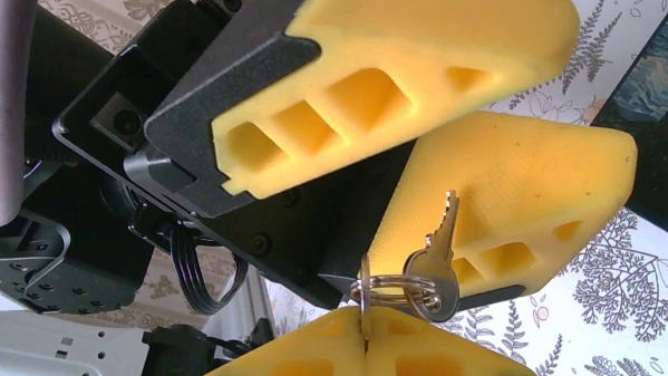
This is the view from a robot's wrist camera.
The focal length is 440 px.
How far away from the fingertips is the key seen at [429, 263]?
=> 2.0cm
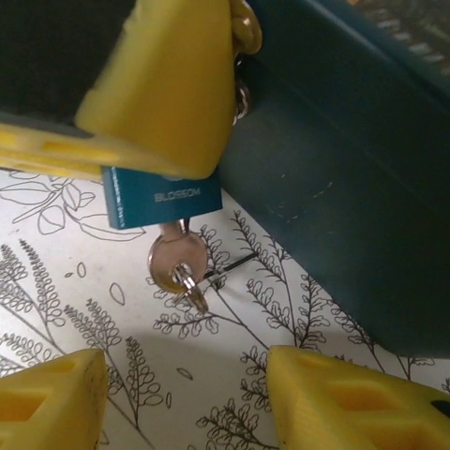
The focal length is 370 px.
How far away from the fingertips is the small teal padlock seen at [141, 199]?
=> 4.9cm
